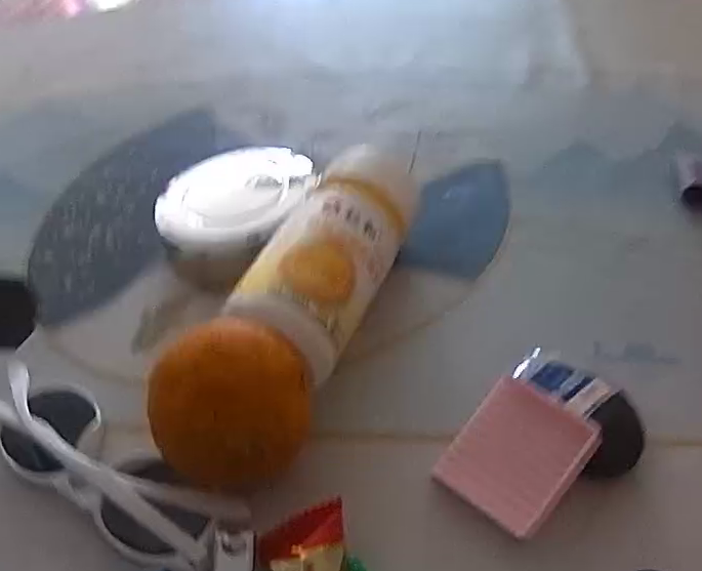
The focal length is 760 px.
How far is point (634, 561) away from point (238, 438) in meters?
0.127

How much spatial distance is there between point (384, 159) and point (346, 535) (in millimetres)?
156

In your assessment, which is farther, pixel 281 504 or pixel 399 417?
pixel 399 417

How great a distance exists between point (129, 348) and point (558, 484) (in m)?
0.181

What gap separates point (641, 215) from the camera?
33.9 cm

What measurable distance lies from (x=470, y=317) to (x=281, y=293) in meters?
0.084

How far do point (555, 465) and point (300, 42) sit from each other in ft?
1.264

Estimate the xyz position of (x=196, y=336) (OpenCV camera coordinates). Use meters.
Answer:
(-0.048, 0.015, 0.235)

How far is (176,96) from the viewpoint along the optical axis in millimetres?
476

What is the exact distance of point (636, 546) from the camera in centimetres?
21.5

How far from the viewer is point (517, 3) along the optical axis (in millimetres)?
544

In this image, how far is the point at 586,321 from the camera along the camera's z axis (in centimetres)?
29.1

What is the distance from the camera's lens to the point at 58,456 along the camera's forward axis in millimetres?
245

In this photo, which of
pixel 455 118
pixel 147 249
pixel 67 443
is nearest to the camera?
pixel 67 443

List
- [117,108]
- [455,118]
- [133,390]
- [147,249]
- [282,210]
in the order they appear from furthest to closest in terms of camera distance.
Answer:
[117,108], [455,118], [147,249], [282,210], [133,390]

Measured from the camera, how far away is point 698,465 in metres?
0.234

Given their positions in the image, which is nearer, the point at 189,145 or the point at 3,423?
the point at 3,423

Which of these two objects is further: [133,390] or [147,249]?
[147,249]

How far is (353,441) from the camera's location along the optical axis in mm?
258

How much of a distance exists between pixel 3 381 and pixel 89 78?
11.72 inches

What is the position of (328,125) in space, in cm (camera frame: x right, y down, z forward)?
(-1.3, -9.0, 42.4)

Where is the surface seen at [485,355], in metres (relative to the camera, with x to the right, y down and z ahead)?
(0.050, 0.026, 0.282)

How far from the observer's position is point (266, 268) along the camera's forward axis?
264 mm
